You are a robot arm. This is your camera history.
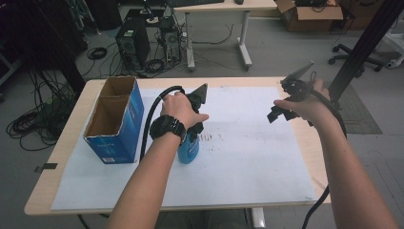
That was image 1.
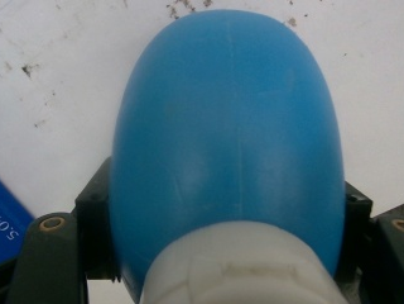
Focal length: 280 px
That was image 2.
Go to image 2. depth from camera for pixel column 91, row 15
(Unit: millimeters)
185
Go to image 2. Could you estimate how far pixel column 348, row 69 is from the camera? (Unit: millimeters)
208
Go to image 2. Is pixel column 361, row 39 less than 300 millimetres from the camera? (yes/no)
yes
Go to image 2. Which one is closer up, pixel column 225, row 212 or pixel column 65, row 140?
pixel column 225, row 212
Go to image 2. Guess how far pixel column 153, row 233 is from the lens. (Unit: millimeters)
66
